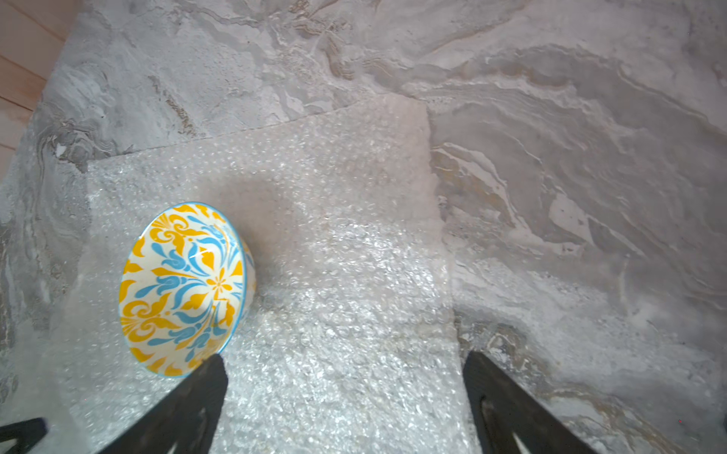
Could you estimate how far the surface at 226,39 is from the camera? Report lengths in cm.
Roughly 30.1 cm.
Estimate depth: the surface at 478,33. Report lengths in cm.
Roughly 22.2 cm.
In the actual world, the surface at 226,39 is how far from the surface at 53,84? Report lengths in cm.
Roughly 31.0 cm.
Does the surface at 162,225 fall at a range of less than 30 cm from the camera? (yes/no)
Yes.
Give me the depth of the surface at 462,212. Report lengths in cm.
Roughly 20.2 cm.
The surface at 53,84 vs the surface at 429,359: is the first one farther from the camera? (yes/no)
Yes.
